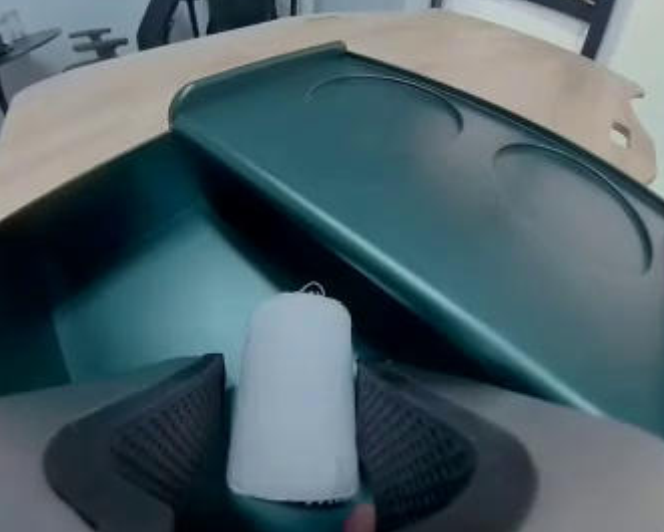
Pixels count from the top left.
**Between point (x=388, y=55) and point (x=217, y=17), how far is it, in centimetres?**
166cm

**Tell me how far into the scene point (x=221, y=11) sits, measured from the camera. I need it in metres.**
1.30m

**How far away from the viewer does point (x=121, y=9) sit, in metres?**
1.05m

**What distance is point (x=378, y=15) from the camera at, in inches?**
25in

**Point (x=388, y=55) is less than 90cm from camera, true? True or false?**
true

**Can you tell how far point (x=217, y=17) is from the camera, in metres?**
1.31m

